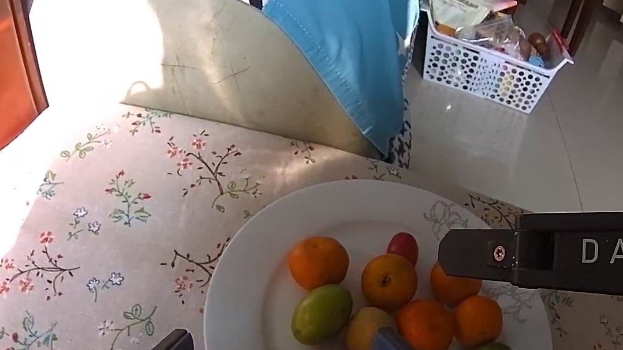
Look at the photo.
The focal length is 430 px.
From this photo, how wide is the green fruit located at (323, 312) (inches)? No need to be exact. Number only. 1
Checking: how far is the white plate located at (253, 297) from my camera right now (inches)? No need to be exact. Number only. 9
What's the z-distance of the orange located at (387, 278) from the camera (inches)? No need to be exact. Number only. 9
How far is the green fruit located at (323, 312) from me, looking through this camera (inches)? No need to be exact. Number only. 8
